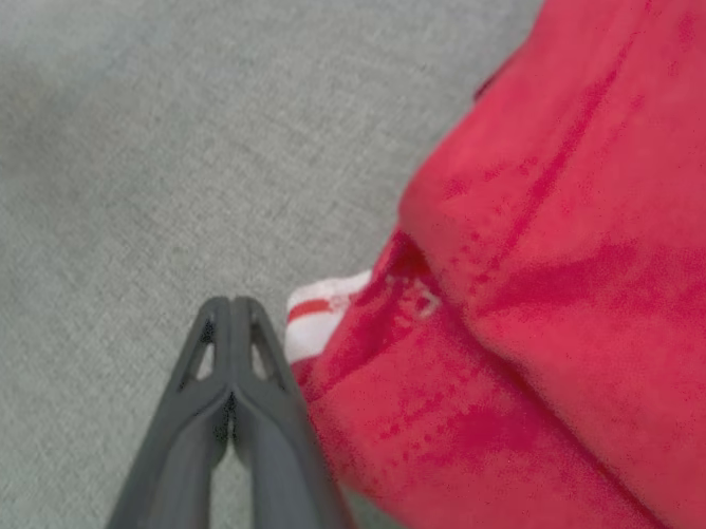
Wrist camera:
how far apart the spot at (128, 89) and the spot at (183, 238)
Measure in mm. About 75 mm, straight-line.
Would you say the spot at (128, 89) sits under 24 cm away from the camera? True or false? True
